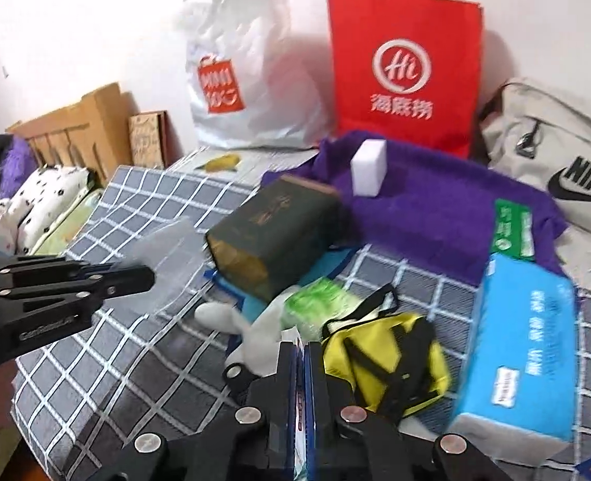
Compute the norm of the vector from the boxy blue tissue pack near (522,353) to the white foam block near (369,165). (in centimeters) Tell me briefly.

About 27.7 centimetres, straight-line.

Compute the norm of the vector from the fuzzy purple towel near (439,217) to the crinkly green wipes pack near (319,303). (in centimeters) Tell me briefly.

About 20.9 centimetres, straight-line.

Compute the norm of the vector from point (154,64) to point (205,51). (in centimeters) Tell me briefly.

About 44.6 centimetres, straight-line.

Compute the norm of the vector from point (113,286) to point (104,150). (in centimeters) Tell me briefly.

About 93.5 centimetres, straight-line.

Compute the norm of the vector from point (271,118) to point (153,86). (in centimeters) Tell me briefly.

About 54.9 centimetres, straight-line.

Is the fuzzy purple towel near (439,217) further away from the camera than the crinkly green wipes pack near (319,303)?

yes

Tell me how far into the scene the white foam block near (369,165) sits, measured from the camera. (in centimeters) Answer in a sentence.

I'd say 38.0 centimetres.

